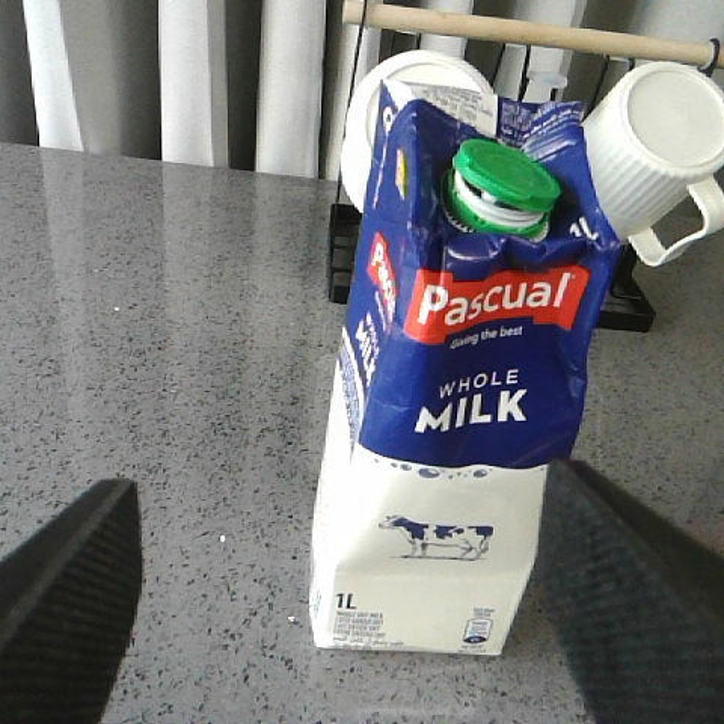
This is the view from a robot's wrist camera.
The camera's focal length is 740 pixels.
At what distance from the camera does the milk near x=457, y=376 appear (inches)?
8.2 inches

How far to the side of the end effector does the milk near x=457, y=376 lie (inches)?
right 1.2 inches

